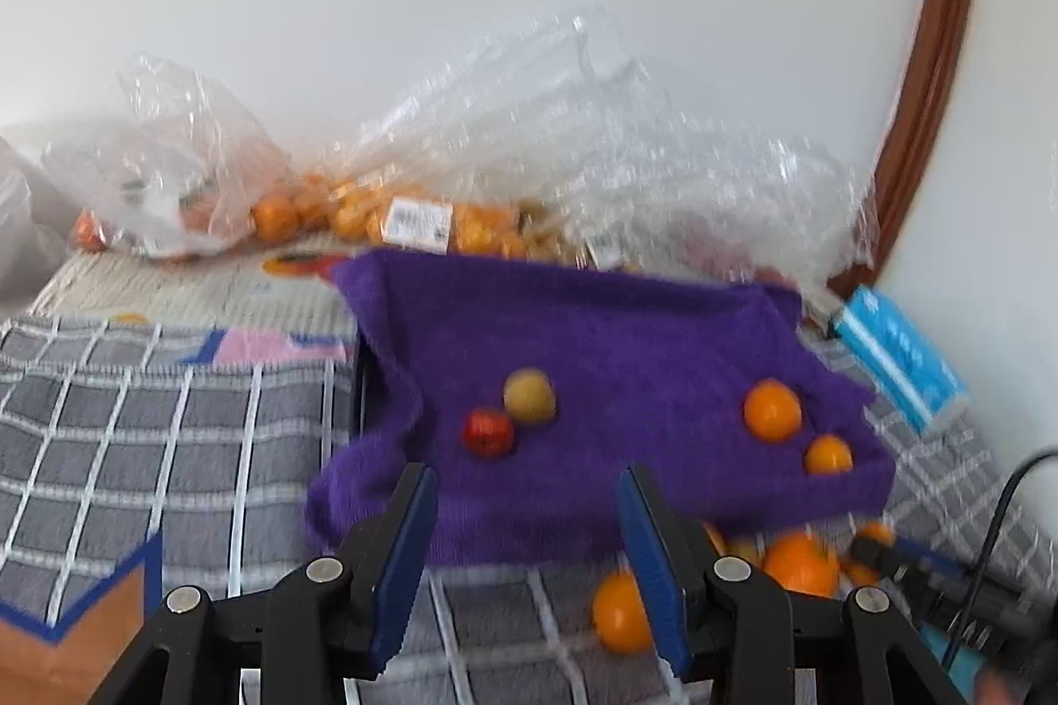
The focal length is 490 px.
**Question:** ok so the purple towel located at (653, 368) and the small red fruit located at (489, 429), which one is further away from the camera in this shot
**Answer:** The purple towel.

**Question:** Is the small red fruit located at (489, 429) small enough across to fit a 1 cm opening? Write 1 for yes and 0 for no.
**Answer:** 0

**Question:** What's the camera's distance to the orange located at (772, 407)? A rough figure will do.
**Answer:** 28 cm.

